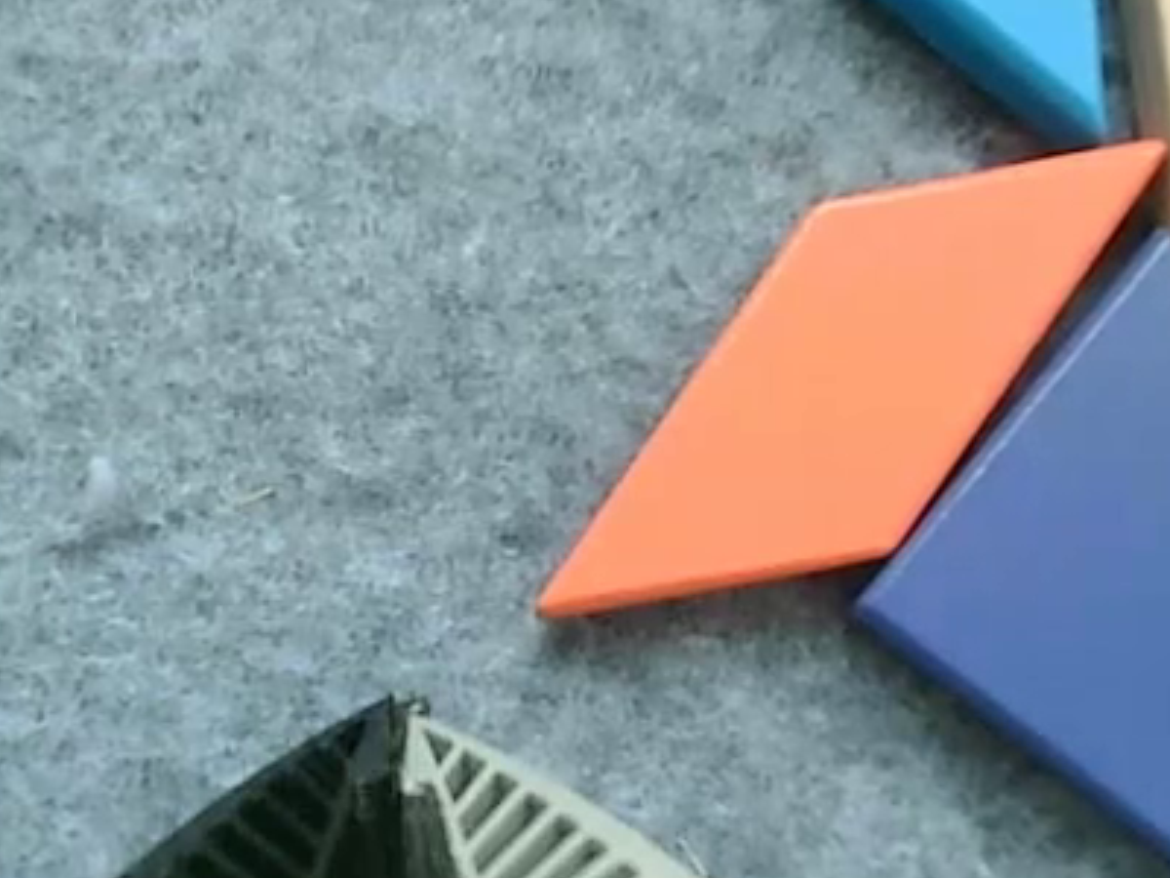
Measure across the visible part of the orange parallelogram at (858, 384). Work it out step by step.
Physical span ≈ 2.5 cm
Edge pixels: (744, 302), (961, 457)
Apparent span = sqrt((961 - 744)^2 + (457 - 302)^2) = 267 px
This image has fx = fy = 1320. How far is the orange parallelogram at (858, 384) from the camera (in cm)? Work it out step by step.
Depth = focal length * physical span / apparent span = 1320 * 2.5 / 267 = 12.4 cm
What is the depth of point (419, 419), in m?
0.139
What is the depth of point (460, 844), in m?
0.107
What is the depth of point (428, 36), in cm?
14.3
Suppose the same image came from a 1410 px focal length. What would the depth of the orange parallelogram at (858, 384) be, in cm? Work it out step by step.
Depth = focal length * physical span / apparent span = 1410 * 2.5 / 267 = 13.2 cm
